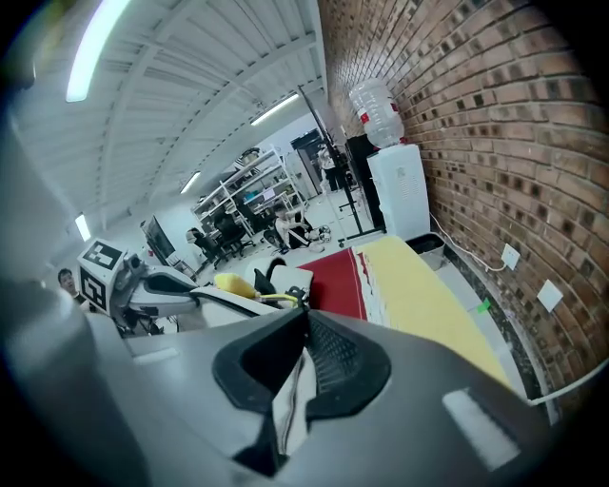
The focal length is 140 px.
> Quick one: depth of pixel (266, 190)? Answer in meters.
3.51 m.
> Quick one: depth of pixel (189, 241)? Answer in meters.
2.92 m.
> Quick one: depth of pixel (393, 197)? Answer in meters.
0.81 m.
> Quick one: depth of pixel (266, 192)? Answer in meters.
3.51 m.
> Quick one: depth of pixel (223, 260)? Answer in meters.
3.63 m.
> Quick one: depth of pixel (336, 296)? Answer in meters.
0.22 m.
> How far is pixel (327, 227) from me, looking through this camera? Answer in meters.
2.10 m.
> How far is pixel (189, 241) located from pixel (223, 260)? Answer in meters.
1.03 m.
